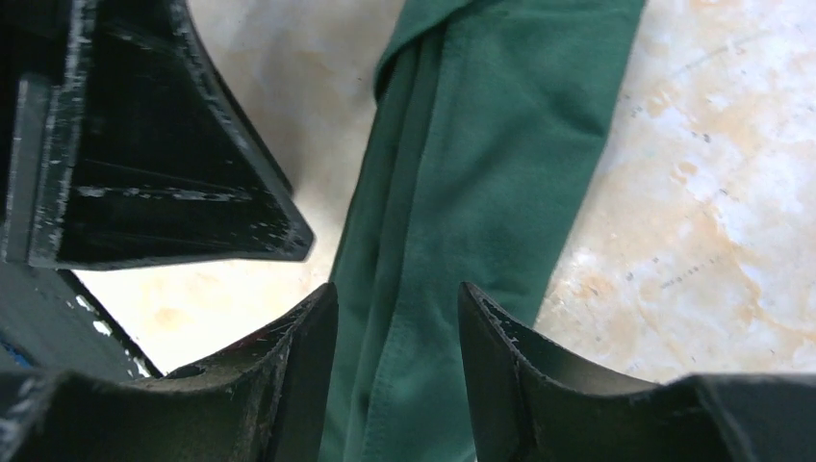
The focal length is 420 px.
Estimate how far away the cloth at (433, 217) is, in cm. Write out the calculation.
Actual size ≈ 8.6 cm
Opposite edges: (354, 195), (559, 252)
Size in pixels = √((559 − 354)² + (252 − 195)²) = 213 px
Depth = focal length × actual size ÷ size in pixels = 420 × 8.6 ÷ 213 = 17.0 cm
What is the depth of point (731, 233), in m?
0.163
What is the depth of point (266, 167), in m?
0.135
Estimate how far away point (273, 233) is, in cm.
14.9
